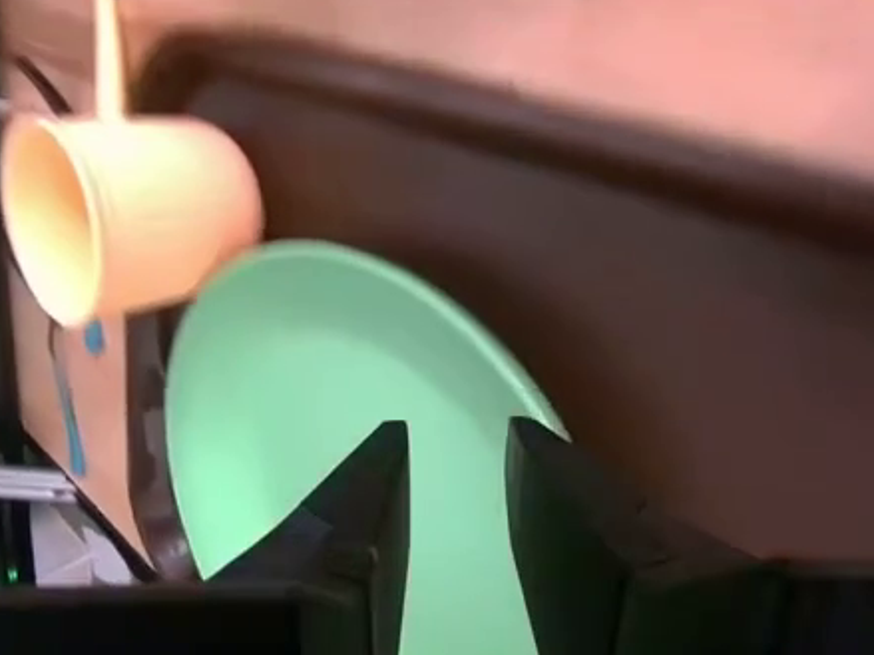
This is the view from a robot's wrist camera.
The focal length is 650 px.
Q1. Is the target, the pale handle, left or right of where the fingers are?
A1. left

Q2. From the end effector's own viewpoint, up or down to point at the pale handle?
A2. up

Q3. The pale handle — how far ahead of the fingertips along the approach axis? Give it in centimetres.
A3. 30.3

